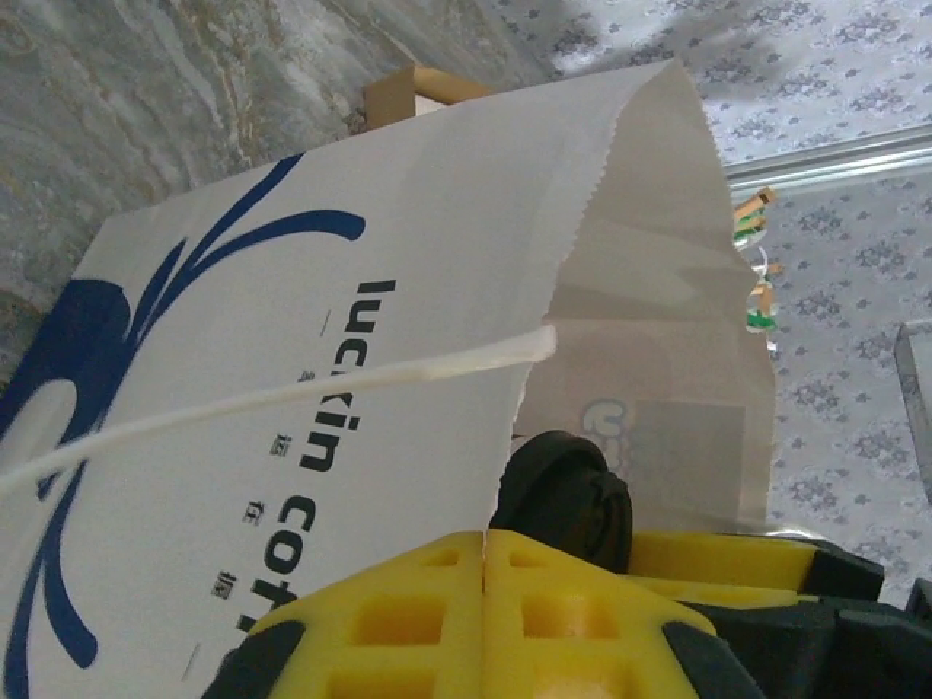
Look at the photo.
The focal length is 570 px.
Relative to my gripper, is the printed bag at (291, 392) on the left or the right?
Left
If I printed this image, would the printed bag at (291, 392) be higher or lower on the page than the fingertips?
Higher
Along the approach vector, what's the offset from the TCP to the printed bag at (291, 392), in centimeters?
Roughly 4.5 centimeters
